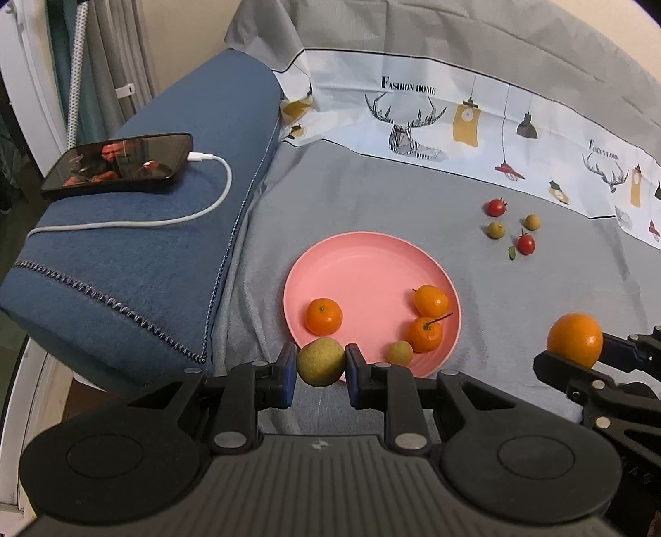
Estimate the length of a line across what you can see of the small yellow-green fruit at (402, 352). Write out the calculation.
Physical span ≈ 2.6 cm
Edge pixels: (388, 350), (413, 355)
Span in the image = √((413 − 388)² + (355 − 350)²) = 25 px
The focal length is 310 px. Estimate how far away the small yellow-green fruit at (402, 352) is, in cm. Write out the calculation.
Depth = focal length × physical span / span in the image = 310 × 2.6 / 25 = 32.2 cm
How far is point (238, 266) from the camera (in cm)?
34.2
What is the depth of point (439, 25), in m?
0.451
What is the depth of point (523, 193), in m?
0.514
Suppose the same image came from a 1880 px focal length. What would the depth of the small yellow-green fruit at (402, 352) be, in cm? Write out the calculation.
Depth = focal length × physical span / span in the image = 1880 × 2.6 / 25 = 195.5 cm
